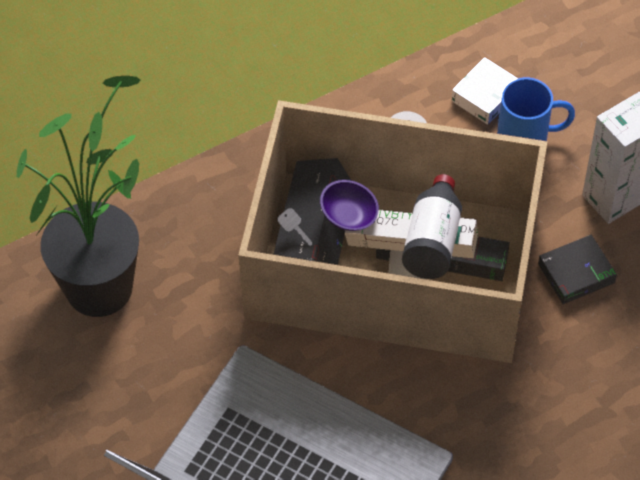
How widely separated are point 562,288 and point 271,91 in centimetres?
147.8

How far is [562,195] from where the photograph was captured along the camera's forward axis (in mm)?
2802

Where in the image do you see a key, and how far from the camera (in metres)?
(292, 223), 2.660 metres

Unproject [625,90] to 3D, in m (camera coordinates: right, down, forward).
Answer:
(0.463, -0.227, 2.903)

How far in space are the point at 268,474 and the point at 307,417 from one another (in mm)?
100

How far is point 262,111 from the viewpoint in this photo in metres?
4.019

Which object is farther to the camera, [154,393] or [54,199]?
[54,199]

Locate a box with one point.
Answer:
(482, 90)

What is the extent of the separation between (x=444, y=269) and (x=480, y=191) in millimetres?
248

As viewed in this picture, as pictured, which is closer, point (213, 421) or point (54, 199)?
point (213, 421)

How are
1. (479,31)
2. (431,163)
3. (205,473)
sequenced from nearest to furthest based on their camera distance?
(205,473)
(431,163)
(479,31)

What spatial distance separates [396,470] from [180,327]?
1.232ft

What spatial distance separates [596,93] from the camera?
9.516ft

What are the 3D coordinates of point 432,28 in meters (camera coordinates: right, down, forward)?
(0.243, -0.456, 4.132)

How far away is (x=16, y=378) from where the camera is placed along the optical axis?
104.33 inches

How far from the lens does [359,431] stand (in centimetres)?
258.8

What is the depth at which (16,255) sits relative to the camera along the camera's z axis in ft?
9.044

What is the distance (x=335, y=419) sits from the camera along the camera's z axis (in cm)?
259.8

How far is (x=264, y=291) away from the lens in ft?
8.601
